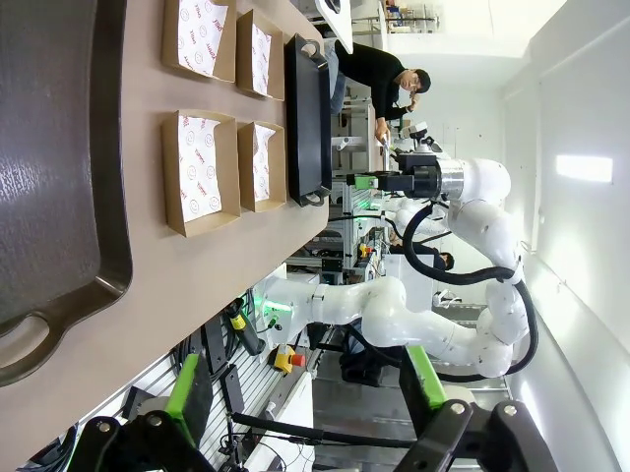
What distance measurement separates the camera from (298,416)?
1.142 m

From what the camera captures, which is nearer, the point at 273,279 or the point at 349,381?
the point at 273,279

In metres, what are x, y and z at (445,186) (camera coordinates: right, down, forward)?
(0.250, -0.103, 0.644)

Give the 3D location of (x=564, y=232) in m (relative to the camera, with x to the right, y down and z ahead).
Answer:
(2.351, -0.073, 2.765)

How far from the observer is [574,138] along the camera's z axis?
8.129ft

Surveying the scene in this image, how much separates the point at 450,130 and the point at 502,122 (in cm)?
77.1

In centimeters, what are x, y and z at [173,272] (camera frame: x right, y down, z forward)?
(-17.0, 3.9, 40.6)

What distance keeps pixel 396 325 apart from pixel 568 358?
2.733m

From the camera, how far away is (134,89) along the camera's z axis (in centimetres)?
31.6

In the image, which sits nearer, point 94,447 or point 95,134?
point 94,447

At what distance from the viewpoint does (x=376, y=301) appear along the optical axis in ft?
2.977

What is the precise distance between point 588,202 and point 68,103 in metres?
3.225

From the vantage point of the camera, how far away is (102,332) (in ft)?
0.968

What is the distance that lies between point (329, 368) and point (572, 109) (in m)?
3.787

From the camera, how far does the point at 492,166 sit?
0.653 m

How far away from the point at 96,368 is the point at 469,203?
67.9 cm

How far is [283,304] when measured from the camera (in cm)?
97.8

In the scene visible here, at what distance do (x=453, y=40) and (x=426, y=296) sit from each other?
309.3 centimetres

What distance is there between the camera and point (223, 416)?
2.569ft

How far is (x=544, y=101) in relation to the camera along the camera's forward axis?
3.004 m

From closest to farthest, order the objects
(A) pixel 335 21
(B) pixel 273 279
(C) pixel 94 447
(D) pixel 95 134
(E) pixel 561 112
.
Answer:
1. (C) pixel 94 447
2. (D) pixel 95 134
3. (B) pixel 273 279
4. (A) pixel 335 21
5. (E) pixel 561 112

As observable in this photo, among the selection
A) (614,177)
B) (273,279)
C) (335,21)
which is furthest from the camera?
(614,177)

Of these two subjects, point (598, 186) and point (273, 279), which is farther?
point (598, 186)
